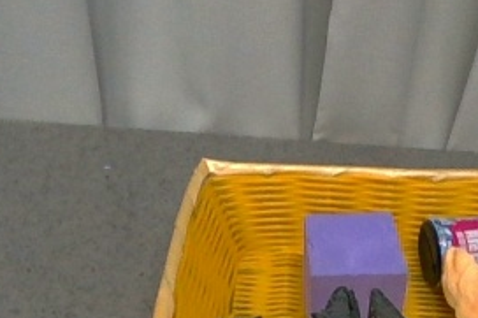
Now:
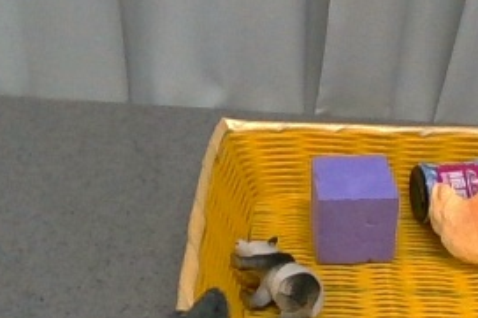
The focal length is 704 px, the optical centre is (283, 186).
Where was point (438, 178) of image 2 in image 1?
[453, 239]
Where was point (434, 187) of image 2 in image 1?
[449, 251]
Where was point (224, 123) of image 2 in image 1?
[204, 165]
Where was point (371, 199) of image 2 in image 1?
[374, 274]
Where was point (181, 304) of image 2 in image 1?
out of view
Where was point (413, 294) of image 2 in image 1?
out of view
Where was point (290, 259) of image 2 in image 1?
out of view
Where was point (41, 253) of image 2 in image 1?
out of view
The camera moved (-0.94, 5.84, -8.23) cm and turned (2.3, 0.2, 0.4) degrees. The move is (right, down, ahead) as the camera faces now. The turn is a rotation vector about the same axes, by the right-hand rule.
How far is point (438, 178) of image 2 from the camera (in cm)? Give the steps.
Match in image 1: (453, 239)
Lens distortion: small
With the camera's turn undone = (453, 239) rotated by (-2.3, -0.2, -0.4) degrees = (452, 266)
Shift in y = 266 - 178 = 88 px
Pixels from centre = 266 - 186 = 80 px
Depth = (focal length · move down - pixels from centre · move ahead) / shift = (704 · 5.84 - 80 · (-8.23)) / 88 = (4111.36 - (-658.4)) / 88 = 4769.76 / 88 = 54.2 cm
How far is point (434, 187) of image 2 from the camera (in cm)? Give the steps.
Match in image 1: (449, 251)
Lens distortion: small
With the camera's turn undone = (449, 251) rotated by (-2.3, -0.2, -0.4) degrees = (448, 278)
Shift in y = 278 - 187 = 91 px
Pixels from centre = 278 - 186 = 92 px
Depth = (focal length · move down - pixels from centre · move ahead) / shift = (704 · 5.84 - 92 · (-8.23)) / 91 = (4111.36 - (-757.16)) / 91 = 4868.52 / 91 = 53.5 cm
